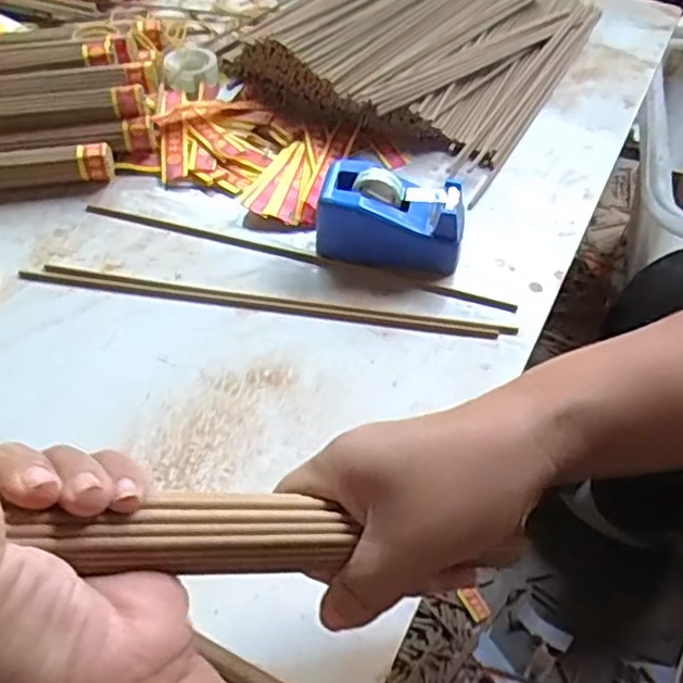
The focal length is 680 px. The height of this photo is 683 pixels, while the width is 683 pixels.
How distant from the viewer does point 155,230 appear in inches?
19.64

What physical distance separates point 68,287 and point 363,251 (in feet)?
0.643

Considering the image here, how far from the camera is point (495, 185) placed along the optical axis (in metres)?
0.530

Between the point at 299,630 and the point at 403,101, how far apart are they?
1.290 ft

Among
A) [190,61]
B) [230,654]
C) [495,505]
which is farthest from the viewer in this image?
[190,61]

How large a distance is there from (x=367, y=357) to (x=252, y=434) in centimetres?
8.6

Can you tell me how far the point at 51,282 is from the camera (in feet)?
1.535

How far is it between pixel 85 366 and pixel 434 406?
0.698ft

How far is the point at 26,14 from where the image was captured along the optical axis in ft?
2.217

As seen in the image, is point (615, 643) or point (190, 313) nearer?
point (190, 313)

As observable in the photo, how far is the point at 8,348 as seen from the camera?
1.423ft

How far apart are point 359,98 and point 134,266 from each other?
215 mm

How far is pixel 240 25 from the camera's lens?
2.202ft

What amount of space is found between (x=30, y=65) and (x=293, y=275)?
0.283 m

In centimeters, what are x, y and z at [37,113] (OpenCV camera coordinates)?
(-22.9, -17.4, 52.4)

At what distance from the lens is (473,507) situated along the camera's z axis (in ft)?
0.803

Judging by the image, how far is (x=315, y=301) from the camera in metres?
0.454

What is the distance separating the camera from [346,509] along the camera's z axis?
262 millimetres

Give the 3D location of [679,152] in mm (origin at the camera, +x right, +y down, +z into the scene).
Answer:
(531, -297, 1021)

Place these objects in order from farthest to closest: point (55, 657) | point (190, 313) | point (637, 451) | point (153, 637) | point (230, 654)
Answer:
point (190, 313), point (230, 654), point (637, 451), point (153, 637), point (55, 657)

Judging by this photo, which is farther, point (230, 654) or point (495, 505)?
point (230, 654)

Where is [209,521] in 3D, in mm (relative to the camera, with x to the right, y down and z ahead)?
(-45, 61, 243)

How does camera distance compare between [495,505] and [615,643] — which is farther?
[615,643]
